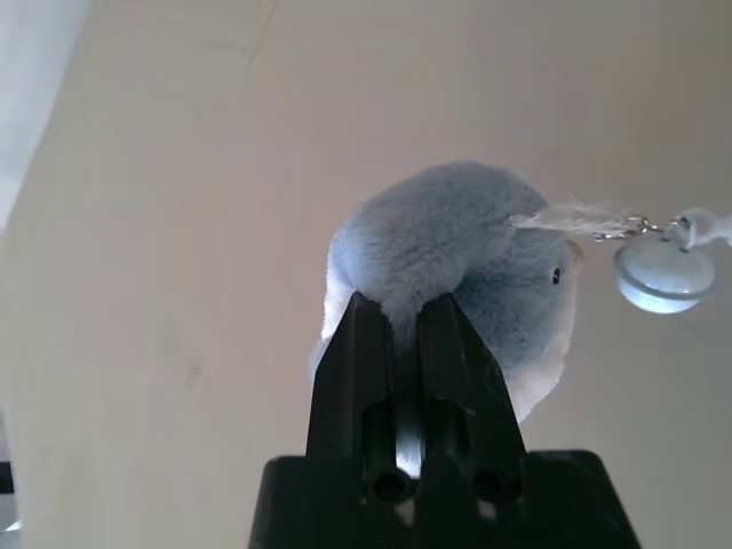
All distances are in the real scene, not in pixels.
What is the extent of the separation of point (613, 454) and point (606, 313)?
47 mm

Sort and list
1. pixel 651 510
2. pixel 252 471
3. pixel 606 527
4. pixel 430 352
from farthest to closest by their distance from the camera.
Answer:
pixel 252 471
pixel 651 510
pixel 430 352
pixel 606 527

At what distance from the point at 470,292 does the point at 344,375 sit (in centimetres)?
5.1

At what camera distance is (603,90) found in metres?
0.18

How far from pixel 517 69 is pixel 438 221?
0.13 metres

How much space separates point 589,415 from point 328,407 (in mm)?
112

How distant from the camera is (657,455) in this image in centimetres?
14.0

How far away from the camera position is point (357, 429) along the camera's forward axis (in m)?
0.08

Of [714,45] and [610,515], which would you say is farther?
[714,45]

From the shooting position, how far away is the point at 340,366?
3.63 inches

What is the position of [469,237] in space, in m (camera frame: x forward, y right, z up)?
(0.122, 0.028, 0.011)

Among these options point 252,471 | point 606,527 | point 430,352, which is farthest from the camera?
point 252,471

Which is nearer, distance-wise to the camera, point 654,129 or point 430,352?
point 430,352

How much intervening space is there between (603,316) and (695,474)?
0.05 m

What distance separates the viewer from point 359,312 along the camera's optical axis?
109 millimetres

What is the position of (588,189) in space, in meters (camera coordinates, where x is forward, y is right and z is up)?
(0.173, 0.085, 0.034)

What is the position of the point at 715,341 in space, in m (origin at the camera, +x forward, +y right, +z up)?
(0.138, 0.107, -0.019)

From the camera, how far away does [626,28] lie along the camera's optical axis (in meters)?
0.18

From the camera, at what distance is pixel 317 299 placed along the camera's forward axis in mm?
252

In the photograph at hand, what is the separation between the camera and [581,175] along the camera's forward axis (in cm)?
17.6

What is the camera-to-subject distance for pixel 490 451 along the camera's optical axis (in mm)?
72

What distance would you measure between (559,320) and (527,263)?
18 millimetres

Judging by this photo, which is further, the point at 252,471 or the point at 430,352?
the point at 252,471
